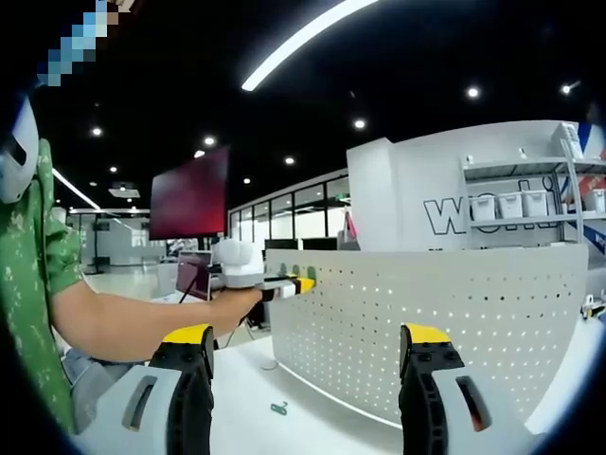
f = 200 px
[request] Depth check: is the spot at [240, 282] in front of the spot at [283, 270] from the camera's point of view?
[reply] yes
[request] Please report the distance between the lens and the spot at [345, 318]. Answer in centimetres. Reply in plain English.
[reply] The camera depth at the spot at [345, 318] is 35.4 cm.
[request] Camera distance of the spot at [346, 351] in centimetres? Reply in plain English.
[reply] The camera depth at the spot at [346, 351] is 34.8 cm.
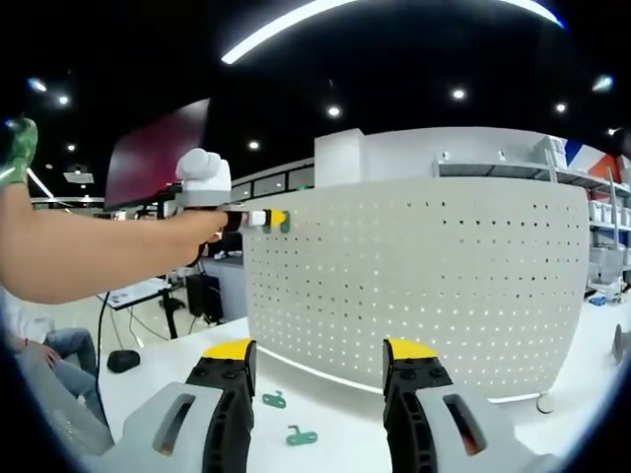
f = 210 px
[request] Depth check: is the spot at [319, 113] in front of the spot at [493, 275] from the camera's point of view?
[reply] no
[request] Please report the distance between the lens and the spot at [404, 170]. Answer in centimetres. Reply in plain English.
[reply] The camera depth at the spot at [404, 170] is 249.8 cm.
[request] Camera distance of the spot at [339, 101] in centimetres? Reply in plain English.
[reply] The camera depth at the spot at [339, 101] is 255.7 cm.
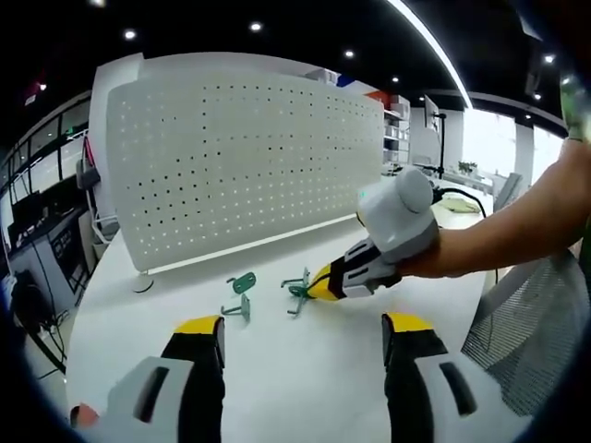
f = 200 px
[request] Depth check: is the spot at [269, 225] in front of the spot at [338, 197] from the camera's point of view?
[reply] yes
[request] Please report the distance between the lens and the spot at [406, 178]. Answer in centimetres. Reply in plain English.
[reply] The camera depth at the spot at [406, 178] is 13.4 cm.
[request] Camera distance of the spot at [309, 212] in centimetres? Reply in plain English.
[reply] The camera depth at the spot at [309, 212] is 48.2 cm.
